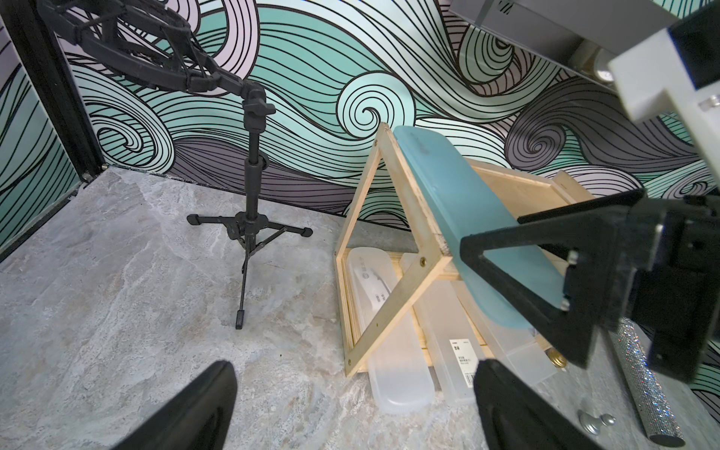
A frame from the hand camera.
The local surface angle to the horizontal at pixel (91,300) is 0°.
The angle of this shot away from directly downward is 49°.
